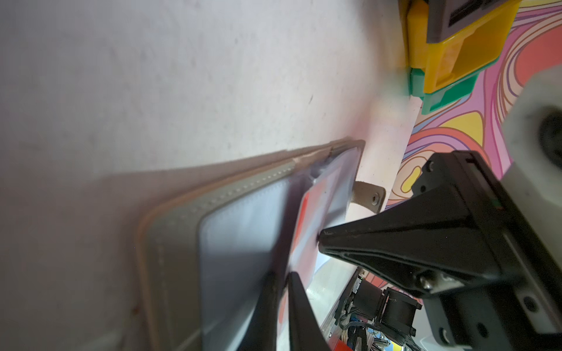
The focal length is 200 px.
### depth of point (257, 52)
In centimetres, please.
5.1 cm, roughly.

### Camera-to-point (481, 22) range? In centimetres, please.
The camera is 13.3 cm from point (481, 22).

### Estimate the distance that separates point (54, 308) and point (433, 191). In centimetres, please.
Around 15.0 cm, point to point.

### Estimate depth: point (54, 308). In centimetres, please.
Depth: 3.7 cm.

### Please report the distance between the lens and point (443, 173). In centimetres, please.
Somewhere near 12.3 cm.

